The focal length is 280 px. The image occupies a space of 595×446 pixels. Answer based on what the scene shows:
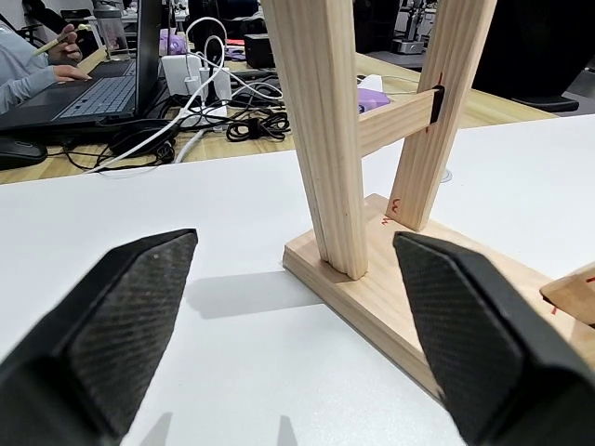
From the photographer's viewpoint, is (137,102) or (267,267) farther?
(137,102)

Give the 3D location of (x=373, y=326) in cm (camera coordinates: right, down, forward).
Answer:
(5.5, 6.8, 19.6)

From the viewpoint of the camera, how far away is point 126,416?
0.062m

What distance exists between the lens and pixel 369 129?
6.44 inches

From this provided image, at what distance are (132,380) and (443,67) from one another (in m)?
0.227

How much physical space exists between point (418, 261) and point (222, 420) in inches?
6.30

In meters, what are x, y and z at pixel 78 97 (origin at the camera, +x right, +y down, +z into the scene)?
(-0.450, -0.276, 0.582)

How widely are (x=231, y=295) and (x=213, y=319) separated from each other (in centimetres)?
2.5

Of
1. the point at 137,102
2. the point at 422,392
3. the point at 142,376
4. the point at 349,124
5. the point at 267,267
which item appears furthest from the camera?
the point at 137,102

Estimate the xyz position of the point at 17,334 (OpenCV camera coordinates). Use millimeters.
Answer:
(-211, 80, 211)

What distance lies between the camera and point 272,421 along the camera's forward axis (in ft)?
0.556

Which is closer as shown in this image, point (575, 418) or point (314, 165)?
point (575, 418)

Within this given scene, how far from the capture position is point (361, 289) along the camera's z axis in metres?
0.211

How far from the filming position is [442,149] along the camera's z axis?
21.2cm

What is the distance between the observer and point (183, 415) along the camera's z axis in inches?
6.76

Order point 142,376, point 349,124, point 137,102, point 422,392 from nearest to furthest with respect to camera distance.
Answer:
point 142,376
point 349,124
point 422,392
point 137,102

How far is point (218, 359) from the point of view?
0.652 feet

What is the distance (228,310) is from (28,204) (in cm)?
30.9

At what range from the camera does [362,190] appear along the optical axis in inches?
6.50

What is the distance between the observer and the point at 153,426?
167 millimetres

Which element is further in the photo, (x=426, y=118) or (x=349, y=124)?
(x=426, y=118)

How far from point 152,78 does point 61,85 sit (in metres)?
0.335
